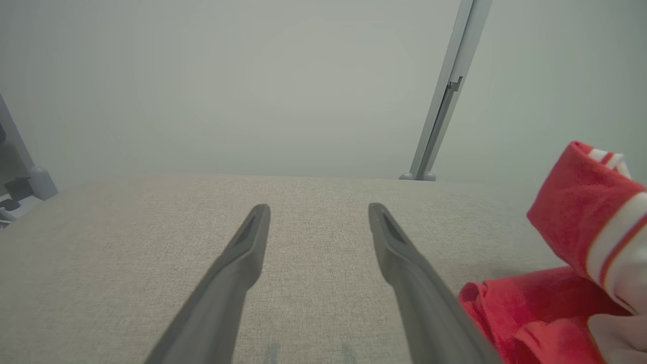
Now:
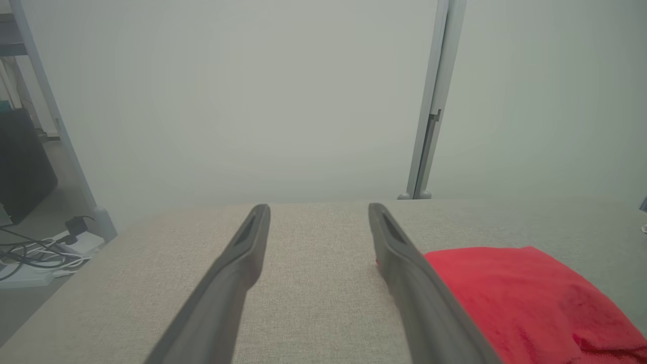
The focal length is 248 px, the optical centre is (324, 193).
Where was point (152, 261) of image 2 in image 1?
[67, 251]
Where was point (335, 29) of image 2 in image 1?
out of view
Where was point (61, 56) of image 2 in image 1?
out of view
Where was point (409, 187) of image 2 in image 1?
[414, 164]
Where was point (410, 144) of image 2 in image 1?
[421, 115]
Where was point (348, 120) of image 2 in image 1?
[353, 78]
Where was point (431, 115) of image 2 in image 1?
[450, 83]
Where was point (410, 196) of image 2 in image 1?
[414, 176]
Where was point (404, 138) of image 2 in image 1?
[415, 107]
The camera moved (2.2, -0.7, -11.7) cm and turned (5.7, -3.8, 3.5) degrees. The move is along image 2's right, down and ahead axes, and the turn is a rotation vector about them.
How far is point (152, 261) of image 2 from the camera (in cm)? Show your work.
Match in image 1: (67, 251)
Lens distortion: too large to triangulate
Estimated depth ≈ 34.3 cm
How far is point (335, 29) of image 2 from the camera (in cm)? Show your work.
Match in image 1: out of view, so can't triangulate
Estimated depth ≈ 60.4 cm
